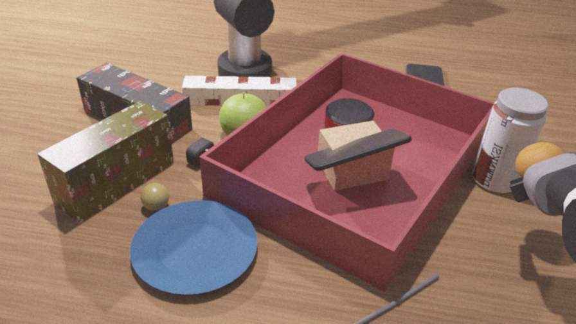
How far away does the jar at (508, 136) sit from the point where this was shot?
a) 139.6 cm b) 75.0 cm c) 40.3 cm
b
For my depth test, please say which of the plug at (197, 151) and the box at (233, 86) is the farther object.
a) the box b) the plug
a
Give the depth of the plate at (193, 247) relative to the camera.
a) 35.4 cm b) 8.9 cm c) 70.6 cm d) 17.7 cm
c
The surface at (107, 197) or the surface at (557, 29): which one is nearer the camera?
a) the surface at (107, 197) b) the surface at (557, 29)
a
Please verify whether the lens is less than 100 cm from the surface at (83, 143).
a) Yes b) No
a
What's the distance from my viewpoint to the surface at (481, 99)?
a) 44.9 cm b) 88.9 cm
b
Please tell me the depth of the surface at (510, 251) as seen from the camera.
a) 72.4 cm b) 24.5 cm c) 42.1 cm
a
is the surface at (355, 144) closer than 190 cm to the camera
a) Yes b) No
a
